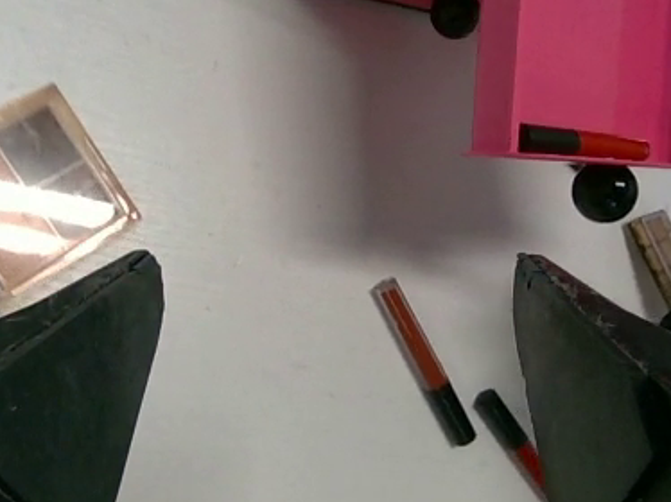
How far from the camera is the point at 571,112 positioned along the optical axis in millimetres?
332

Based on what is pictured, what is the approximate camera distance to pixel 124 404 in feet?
0.429

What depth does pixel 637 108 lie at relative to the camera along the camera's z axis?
1.203 feet

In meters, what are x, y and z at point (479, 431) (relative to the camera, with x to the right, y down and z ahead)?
(0.085, 0.105, 0.421)

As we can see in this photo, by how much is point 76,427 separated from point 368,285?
0.282 m

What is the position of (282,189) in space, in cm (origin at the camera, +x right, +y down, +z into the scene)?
(-2.7, -3.2, 36.1)

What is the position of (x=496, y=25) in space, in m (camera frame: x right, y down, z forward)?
(0.066, -0.092, 0.278)

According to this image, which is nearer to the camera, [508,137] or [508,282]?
[508,137]

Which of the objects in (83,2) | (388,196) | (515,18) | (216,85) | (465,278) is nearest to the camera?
(515,18)

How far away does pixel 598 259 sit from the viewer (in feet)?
1.687

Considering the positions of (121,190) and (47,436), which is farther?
(121,190)

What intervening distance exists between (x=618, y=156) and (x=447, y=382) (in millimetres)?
153

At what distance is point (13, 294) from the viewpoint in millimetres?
280

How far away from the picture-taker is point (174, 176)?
0.327m

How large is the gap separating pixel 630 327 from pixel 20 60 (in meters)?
0.275

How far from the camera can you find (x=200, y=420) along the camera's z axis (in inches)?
12.64

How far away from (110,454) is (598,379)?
0.081 metres

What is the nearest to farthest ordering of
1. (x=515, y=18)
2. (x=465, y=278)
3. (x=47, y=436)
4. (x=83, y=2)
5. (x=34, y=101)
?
1. (x=47, y=436)
2. (x=515, y=18)
3. (x=34, y=101)
4. (x=83, y=2)
5. (x=465, y=278)

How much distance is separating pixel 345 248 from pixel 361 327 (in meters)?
0.043

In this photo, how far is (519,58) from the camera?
268mm

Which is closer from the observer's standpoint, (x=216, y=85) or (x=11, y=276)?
(x=11, y=276)

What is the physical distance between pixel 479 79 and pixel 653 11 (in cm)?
15.1

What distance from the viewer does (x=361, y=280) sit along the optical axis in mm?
383
